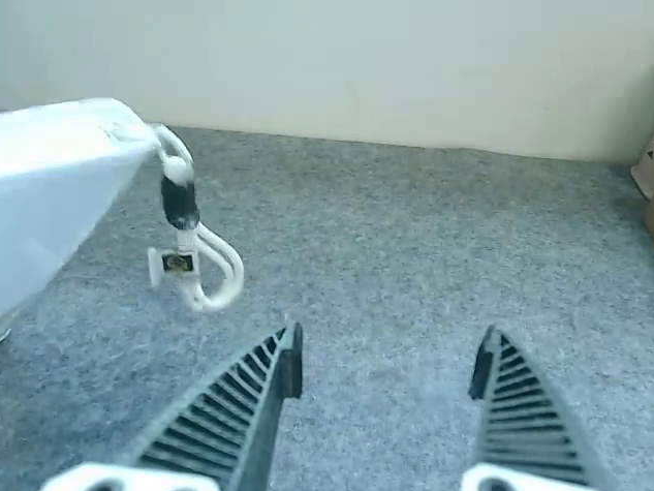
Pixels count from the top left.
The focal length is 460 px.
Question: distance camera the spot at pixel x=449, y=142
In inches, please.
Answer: 21.3

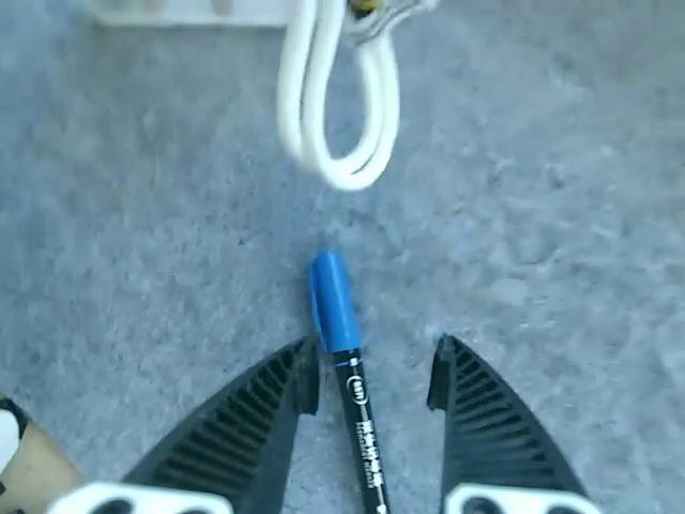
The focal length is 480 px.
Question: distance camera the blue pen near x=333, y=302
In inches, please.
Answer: 7.7

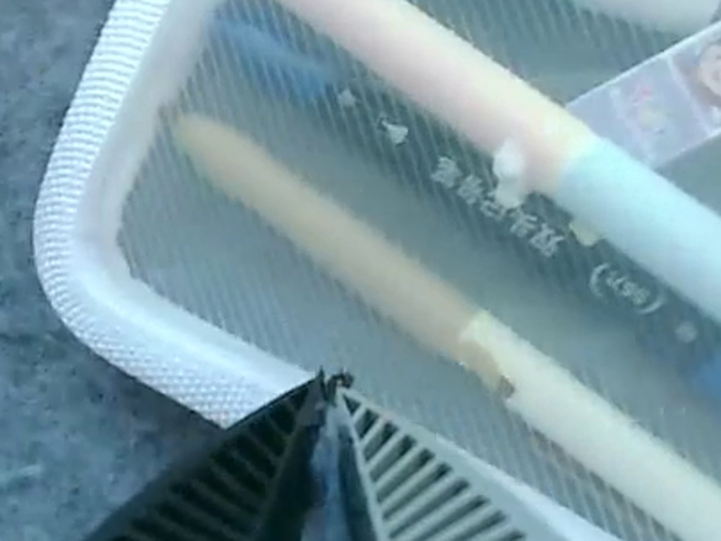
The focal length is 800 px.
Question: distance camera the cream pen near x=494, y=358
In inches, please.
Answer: 5.4

